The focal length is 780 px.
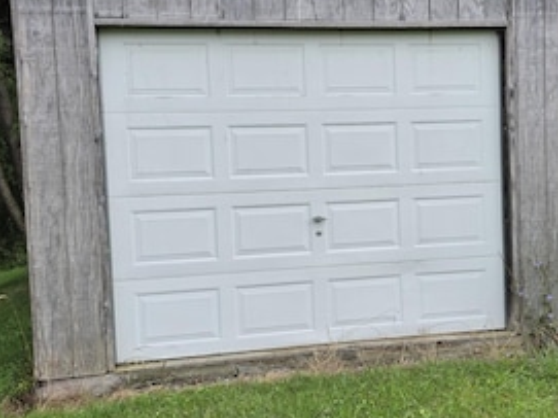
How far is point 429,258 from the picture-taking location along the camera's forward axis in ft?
17.0

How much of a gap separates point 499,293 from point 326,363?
4.21 feet

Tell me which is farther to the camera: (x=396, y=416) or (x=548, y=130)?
(x=548, y=130)

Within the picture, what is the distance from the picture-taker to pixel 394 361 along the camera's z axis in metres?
5.09

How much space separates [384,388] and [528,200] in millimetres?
1657

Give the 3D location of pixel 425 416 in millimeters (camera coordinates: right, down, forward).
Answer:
(771, 1088, 4038)

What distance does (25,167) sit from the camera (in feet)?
15.5

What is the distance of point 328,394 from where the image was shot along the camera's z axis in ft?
14.7

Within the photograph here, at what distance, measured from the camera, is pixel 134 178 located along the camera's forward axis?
484 cm

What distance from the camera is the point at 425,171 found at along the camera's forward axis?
514 centimetres

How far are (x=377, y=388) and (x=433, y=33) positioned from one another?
2.33 metres

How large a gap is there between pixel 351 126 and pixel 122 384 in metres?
2.16

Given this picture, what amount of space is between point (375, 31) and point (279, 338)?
82.6 inches

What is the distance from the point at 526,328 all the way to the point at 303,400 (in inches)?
68.4

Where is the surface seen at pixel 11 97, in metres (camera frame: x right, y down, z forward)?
(-5.67, -2.38, 17.06)

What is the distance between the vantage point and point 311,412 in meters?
4.24

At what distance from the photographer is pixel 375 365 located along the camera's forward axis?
505 centimetres

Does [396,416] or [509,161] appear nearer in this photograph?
[396,416]

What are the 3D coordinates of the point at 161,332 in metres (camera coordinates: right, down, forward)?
(-0.72, 0.77, 4.92)

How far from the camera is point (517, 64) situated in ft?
16.7
